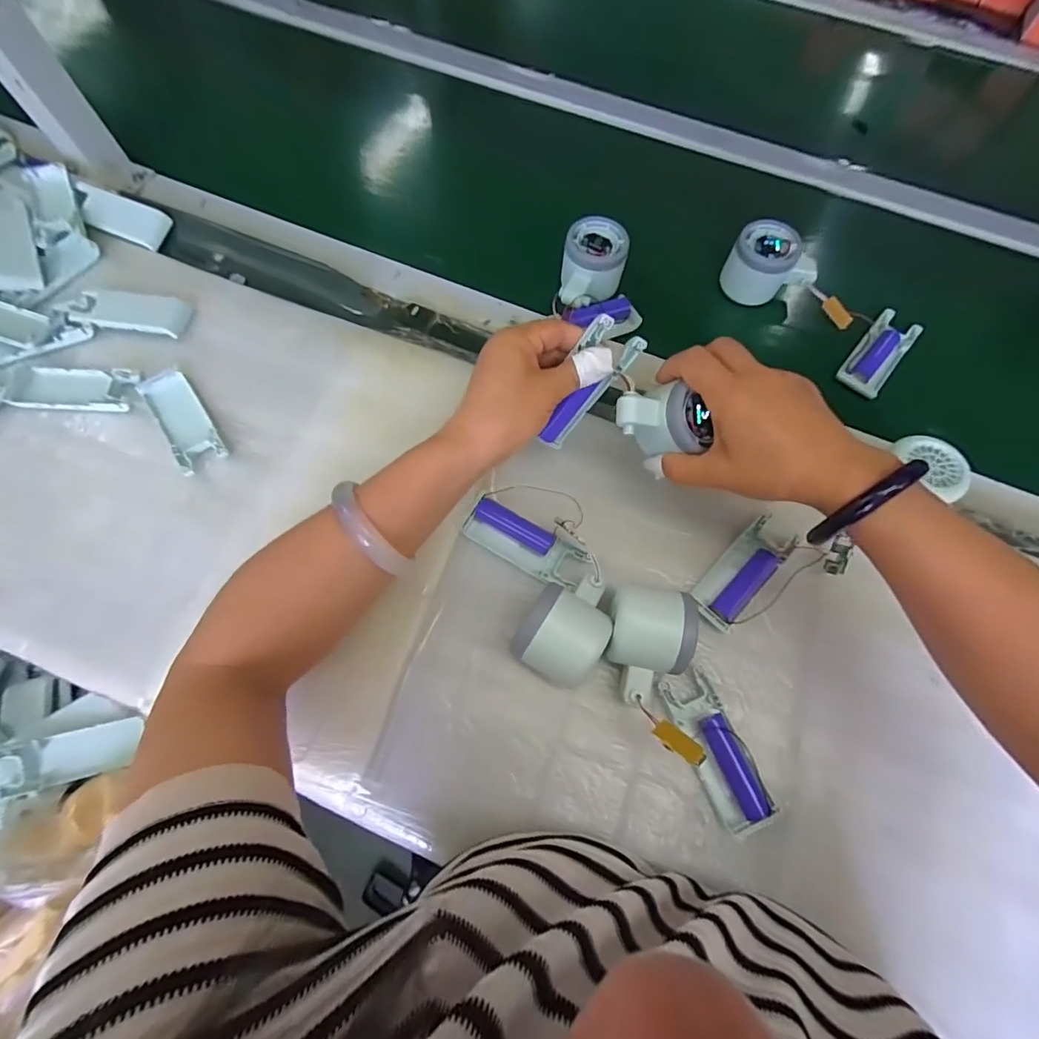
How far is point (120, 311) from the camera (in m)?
0.44
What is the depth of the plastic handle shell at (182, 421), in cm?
41.1
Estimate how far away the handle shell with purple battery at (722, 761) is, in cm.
33.7
